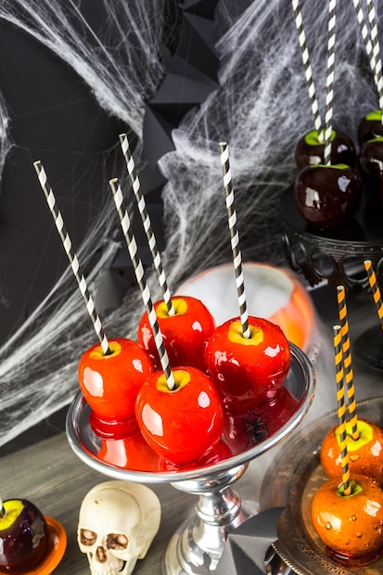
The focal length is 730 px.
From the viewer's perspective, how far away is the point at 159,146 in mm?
1058

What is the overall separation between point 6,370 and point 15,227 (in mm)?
215

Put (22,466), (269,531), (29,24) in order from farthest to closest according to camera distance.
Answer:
(22,466), (29,24), (269,531)

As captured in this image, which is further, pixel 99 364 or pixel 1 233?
pixel 1 233

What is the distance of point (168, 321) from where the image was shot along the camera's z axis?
0.82 metres

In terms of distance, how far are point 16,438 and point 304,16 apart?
797 mm

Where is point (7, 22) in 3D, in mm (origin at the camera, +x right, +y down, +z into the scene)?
(-232, -335, 927)

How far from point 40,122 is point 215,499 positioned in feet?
1.78

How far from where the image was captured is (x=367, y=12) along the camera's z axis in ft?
3.86

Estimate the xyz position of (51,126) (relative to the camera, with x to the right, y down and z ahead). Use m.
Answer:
(-0.19, -0.22, 1.00)

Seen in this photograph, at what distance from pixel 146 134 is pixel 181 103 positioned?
7 centimetres

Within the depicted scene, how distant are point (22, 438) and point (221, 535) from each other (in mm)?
398

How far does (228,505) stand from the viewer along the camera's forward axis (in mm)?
884

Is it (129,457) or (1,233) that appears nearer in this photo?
(129,457)

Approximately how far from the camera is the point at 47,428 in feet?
3.82

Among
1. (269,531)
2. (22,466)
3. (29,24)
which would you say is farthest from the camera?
(22,466)

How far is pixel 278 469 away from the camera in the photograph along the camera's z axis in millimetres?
940

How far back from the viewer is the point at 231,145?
46.2 inches

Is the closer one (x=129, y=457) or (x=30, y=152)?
(x=129, y=457)

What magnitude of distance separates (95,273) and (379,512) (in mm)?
542

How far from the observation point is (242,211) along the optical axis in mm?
1231

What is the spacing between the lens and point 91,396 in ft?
2.58

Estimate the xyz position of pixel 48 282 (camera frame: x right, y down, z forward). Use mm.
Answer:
(-208, -7, 1069)
